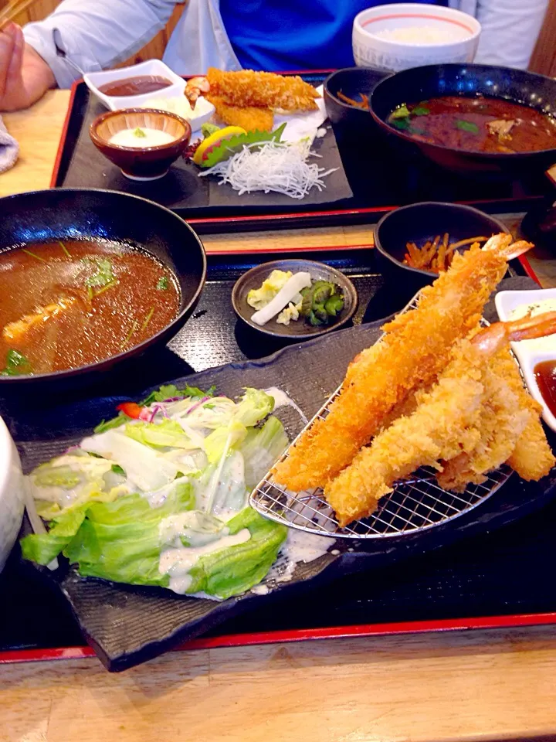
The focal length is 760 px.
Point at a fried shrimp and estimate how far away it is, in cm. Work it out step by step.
Position in the image: (398, 364)
Edge pixels: (289, 487), (510, 236)
Apparent size = √((510 − 289)² + (487 − 236)²) = 334 px
Actual size ≈ 17.7 cm
Distance from the camera = focal length × actual size ÷ apparent size = 760 × 17.7 ÷ 334 = 40.3 cm
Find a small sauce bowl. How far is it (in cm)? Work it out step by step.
Position in the image: (140, 154)
Edge pixels: (89, 134), (187, 145)
Apparent size = √((187 − 89)² + (145 − 134)²) = 99 px
Actual size ≈ 7.6 cm
Distance from the camera = focal length × actual size ÷ apparent size = 760 × 7.6 ÷ 99 = 58.3 cm
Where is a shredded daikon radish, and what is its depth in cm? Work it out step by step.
Position in the image: (272, 170)
Edge pixels: (199, 173), (337, 168)
Apparent size = √((337 − 199)² + (173 − 168)²) = 138 px
Actual size ≈ 10.9 cm
Distance from the camera = focal length × actual size ÷ apparent size = 760 × 10.9 ÷ 138 = 60.0 cm
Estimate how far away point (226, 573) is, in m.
0.372
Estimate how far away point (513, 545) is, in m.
0.406
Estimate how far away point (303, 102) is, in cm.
67.5
